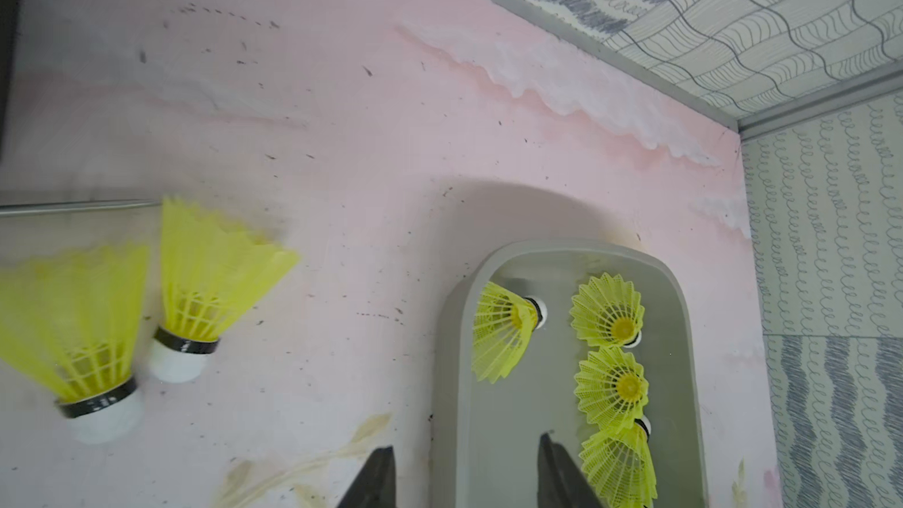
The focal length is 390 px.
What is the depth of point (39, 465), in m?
0.168
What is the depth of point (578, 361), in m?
0.353
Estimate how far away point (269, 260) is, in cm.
18.6
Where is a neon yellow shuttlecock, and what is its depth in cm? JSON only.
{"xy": [608, 310], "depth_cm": 34.6}
